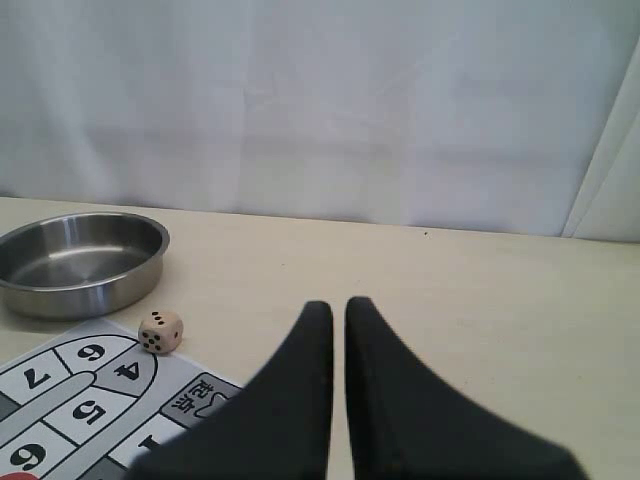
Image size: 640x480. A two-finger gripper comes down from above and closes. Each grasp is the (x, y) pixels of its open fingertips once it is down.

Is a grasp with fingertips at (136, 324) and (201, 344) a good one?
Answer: Yes

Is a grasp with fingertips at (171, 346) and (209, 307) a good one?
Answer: No

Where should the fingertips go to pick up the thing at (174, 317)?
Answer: [[140, 362], [187, 320]]

